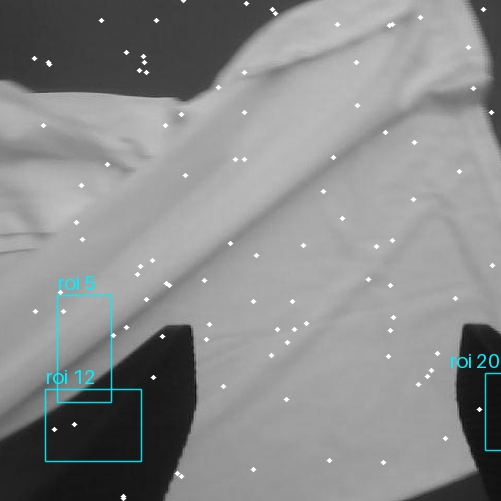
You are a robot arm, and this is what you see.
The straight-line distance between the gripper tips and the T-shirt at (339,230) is 28 cm.
